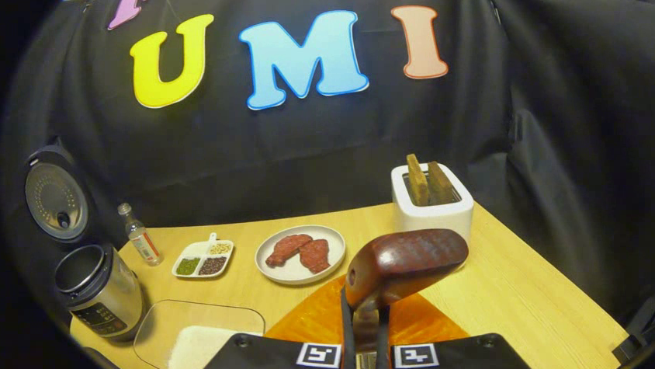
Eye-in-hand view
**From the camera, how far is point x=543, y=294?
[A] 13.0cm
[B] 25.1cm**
B

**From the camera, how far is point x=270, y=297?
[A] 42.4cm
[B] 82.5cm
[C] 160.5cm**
A

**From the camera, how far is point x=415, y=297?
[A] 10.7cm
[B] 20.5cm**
A

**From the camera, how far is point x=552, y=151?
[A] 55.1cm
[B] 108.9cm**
A

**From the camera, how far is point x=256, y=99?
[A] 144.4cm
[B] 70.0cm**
B

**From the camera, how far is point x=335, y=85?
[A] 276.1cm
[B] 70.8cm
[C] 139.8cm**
B

